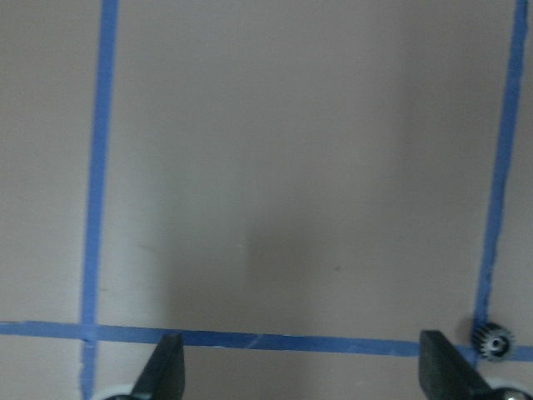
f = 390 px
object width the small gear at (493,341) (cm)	2.7
